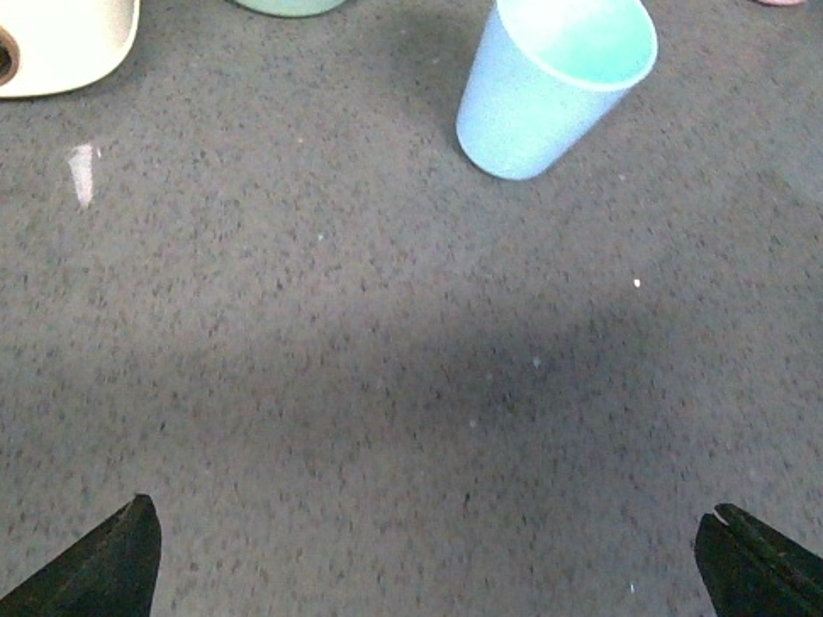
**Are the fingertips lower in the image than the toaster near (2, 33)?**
yes

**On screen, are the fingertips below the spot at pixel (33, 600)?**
no

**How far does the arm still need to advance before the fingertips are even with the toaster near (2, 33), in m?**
0.212

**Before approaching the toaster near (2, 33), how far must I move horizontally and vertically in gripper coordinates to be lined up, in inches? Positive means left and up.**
5.7, 2.2

